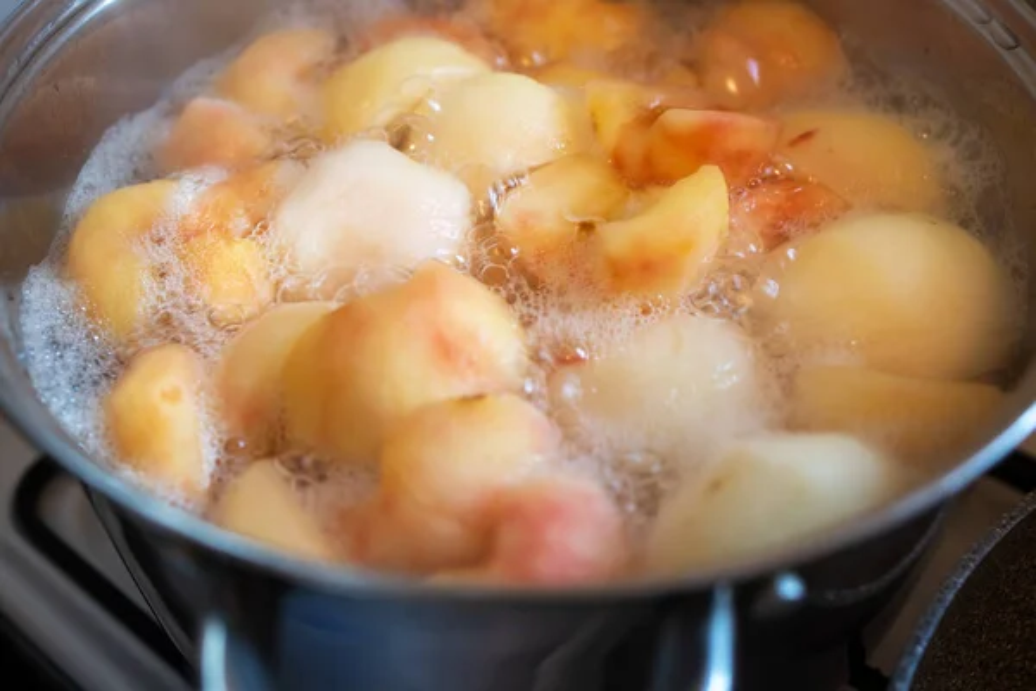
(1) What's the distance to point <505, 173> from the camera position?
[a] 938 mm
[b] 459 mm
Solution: [b] 459 mm
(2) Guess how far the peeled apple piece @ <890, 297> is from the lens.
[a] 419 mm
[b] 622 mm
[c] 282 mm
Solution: [a] 419 mm
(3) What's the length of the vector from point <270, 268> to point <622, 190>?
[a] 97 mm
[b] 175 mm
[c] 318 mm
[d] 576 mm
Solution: [a] 97 mm
